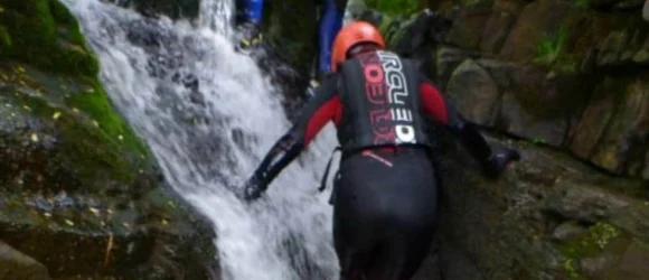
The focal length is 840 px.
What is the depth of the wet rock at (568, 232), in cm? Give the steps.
Edges: (552, 236), (583, 227)
Actual size ≈ 21.3 cm
Apparent size = sqrt((583 - 552)^2 + (236 - 227)^2) = 32 px
Distance from the camera = focal length * actual size / apparent size = 840 * 21.3 / 32 = 559.1 cm
